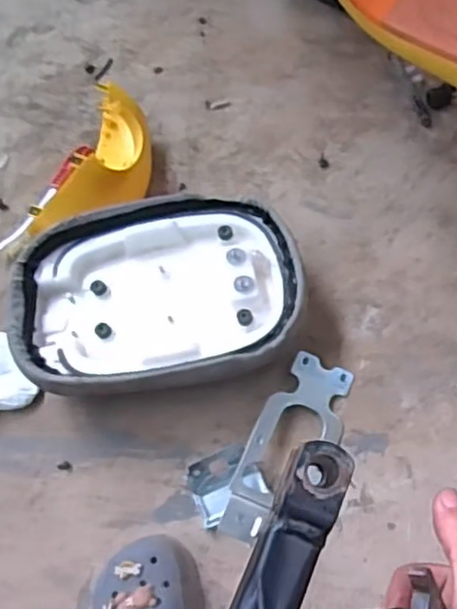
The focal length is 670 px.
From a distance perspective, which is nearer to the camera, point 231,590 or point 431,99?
point 231,590

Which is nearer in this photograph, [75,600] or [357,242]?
[75,600]

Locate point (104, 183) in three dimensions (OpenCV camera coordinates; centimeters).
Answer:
(-16.6, -16.3, 98.0)

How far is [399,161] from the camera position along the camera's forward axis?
3.409 feet

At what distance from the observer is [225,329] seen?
32.96 inches

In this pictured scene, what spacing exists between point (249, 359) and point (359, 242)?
28.1 centimetres

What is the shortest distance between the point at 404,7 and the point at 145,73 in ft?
1.684

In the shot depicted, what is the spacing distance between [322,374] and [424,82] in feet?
1.876

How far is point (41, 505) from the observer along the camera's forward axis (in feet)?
2.760

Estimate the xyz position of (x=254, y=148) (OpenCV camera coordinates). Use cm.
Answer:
(4.8, -24.7, 110.6)

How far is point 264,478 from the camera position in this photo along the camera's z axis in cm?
79.8

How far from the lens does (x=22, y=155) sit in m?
1.182

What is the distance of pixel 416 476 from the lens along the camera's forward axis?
2.507ft

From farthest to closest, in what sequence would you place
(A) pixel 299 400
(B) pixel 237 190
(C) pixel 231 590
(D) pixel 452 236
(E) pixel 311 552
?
(B) pixel 237 190 → (D) pixel 452 236 → (A) pixel 299 400 → (C) pixel 231 590 → (E) pixel 311 552

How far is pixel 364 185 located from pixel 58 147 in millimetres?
511

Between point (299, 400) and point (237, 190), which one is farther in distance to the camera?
point (237, 190)

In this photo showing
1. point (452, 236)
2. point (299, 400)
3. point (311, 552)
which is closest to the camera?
point (311, 552)

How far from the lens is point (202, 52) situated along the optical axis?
49.39 inches

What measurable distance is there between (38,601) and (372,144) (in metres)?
0.799

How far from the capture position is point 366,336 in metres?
0.879

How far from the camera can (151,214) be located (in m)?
0.963

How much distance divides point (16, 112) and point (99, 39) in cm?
21.1

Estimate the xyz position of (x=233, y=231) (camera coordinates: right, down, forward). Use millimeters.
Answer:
(10, -96, 917)
